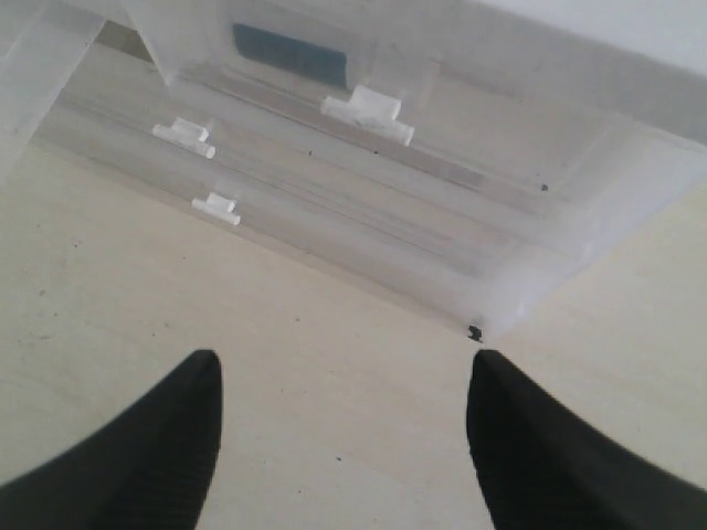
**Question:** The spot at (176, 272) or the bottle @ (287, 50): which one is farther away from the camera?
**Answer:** Of the spot at (176, 272) and the bottle @ (287, 50), the one with the larger depth is the spot at (176, 272).

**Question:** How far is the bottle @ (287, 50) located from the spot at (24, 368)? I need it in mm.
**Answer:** The vector from the bottle @ (287, 50) to the spot at (24, 368) has a length of 259 millimeters.

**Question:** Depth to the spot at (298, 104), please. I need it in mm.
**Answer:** Along the camera's viewing axis, the spot at (298, 104) is 193 millimeters out.

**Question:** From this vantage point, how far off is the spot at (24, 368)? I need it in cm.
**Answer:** Seen from the camera, the spot at (24, 368) lies at a depth of 31.6 centimeters.

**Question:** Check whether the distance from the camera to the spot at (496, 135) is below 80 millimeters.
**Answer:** no

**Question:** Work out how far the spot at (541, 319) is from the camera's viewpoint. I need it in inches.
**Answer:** The range from the camera to the spot at (541, 319) is 12.6 inches.

